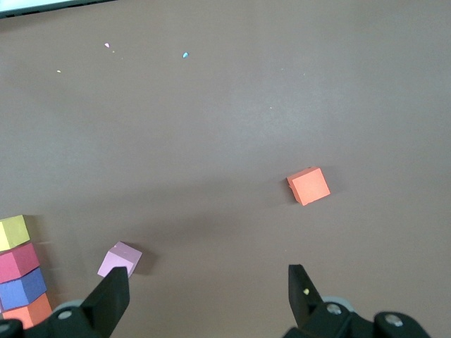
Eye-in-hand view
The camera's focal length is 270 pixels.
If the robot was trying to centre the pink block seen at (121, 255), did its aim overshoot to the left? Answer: no
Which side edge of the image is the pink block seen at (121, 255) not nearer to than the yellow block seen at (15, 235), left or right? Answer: left
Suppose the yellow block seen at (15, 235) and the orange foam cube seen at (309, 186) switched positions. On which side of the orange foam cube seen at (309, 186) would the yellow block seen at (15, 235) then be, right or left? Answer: right
